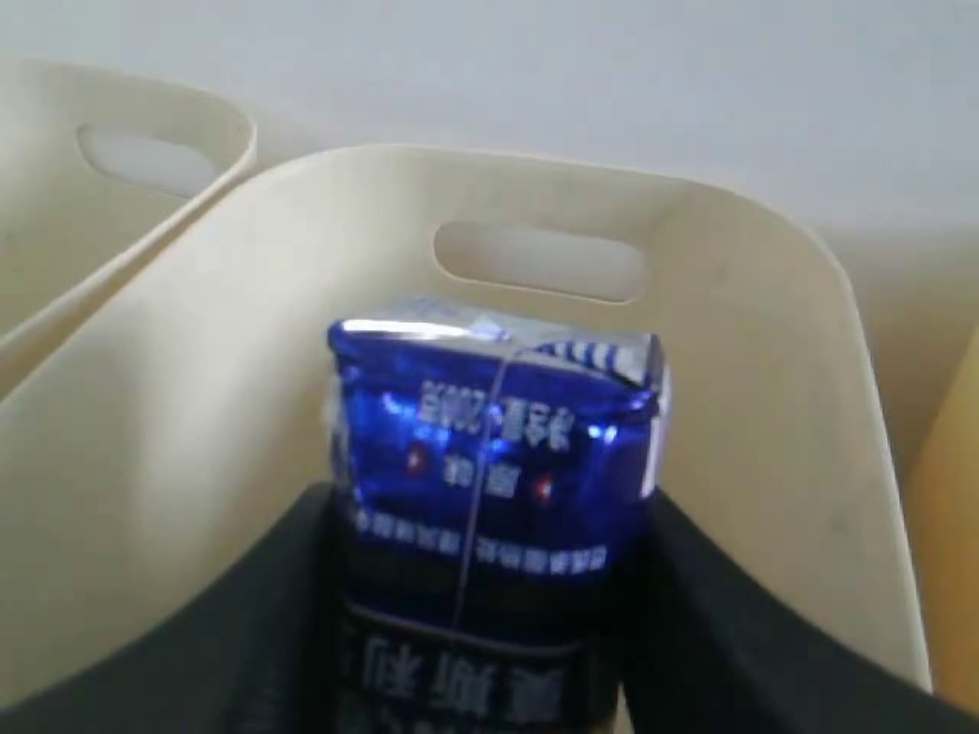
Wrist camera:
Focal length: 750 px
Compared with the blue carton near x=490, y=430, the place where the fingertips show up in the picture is lower.
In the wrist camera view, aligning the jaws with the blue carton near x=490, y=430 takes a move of 0.1cm to the right and 3.1cm up.
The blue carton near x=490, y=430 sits 8.7cm from the camera.
